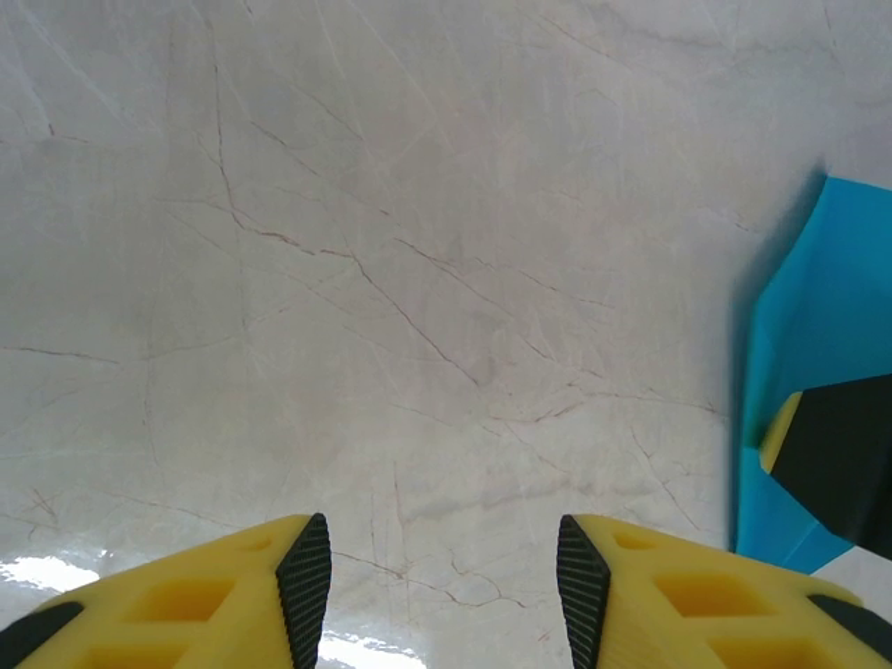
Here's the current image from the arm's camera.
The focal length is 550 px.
Is the teal paper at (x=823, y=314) positioned to the left or right of the gripper in this frame?
Right, that's it.
Along the approach direction, how far is the teal paper past the fingertips (cm)?
About 16 centimeters along the axis.
